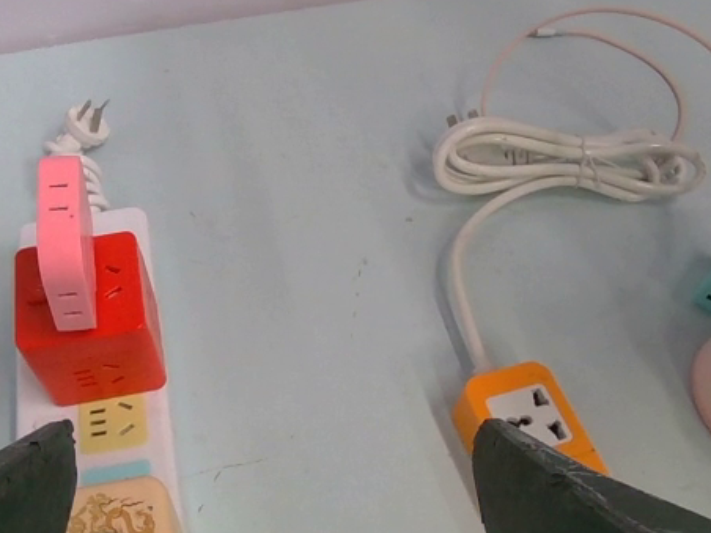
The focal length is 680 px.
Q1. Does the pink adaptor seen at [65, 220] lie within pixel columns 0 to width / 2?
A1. yes

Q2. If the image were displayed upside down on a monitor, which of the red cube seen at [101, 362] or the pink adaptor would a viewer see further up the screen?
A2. the red cube

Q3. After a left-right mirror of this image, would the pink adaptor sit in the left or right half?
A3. right

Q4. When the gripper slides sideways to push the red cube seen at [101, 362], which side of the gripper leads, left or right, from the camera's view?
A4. left

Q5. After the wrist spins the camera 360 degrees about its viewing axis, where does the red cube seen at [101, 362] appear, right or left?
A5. left

